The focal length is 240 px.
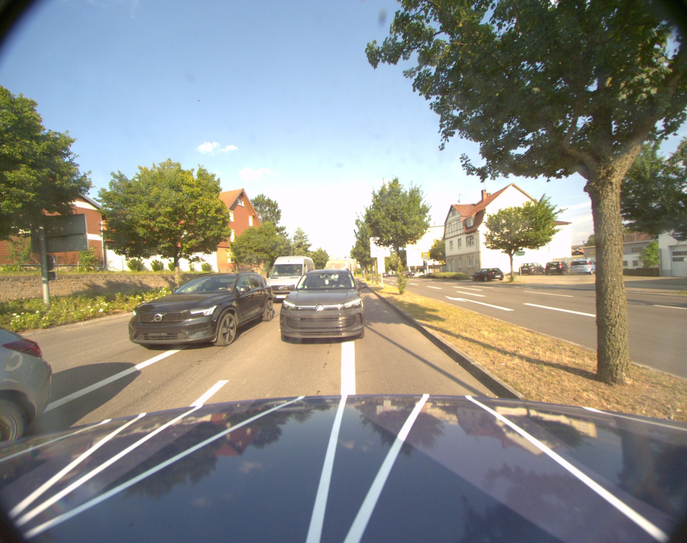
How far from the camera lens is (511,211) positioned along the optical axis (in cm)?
2124

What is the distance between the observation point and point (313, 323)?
180 inches

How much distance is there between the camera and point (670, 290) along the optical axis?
12631 mm

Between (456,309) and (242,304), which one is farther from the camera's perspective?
(456,309)

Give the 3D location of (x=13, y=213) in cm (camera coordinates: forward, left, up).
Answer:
(675, 927, 169)

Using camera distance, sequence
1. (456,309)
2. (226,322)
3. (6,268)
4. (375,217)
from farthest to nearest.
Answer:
1. (6,268)
2. (375,217)
3. (456,309)
4. (226,322)

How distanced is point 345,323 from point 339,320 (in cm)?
18

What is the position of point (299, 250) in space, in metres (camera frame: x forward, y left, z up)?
(51.02, 9.63, 5.09)

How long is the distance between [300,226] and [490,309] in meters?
47.2

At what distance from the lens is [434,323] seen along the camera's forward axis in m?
6.70

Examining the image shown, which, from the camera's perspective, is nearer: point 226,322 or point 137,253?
point 226,322

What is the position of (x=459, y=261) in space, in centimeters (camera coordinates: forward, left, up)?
(3881, -1851, 197)

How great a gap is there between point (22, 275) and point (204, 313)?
20.4m

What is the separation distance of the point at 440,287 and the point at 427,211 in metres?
10.8

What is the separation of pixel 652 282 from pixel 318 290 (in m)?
23.2

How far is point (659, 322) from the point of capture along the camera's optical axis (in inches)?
262

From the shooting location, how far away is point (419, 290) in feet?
61.8

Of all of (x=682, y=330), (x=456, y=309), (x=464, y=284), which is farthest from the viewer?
(x=464, y=284)

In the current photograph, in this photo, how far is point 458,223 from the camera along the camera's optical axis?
126 ft

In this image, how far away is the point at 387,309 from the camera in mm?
10259

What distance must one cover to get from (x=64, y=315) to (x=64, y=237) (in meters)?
3.49

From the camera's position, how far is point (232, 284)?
623cm

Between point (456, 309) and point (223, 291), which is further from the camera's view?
point (456, 309)
